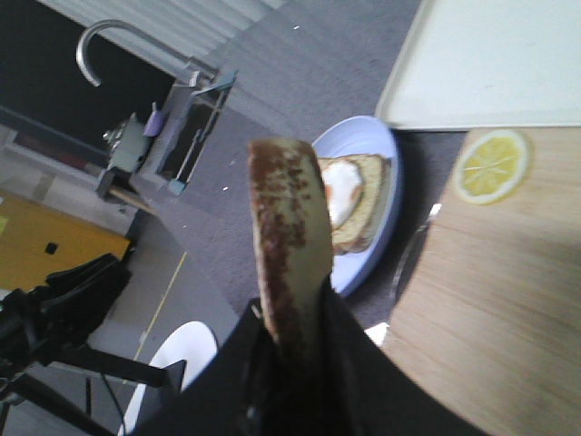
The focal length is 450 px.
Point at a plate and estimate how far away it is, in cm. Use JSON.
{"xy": [358, 135], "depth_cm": 49.5}
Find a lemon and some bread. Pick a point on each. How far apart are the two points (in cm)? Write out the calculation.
Lemon: at (491, 167), depth ≈ 31.9 cm
Bread: at (291, 224), depth ≈ 10.1 cm
Offset in the image plane ≈ 14.7 cm
Depth offset = 31.9 - 10.1 = 21.8 cm
Total distance = sqrt(offset in the image plane^2 + depth offset^2) = sqrt(14.7^2 + 21.8^2) = 26.3 cm
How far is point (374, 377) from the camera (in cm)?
7.5
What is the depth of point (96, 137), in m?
2.258
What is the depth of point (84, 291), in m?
0.449
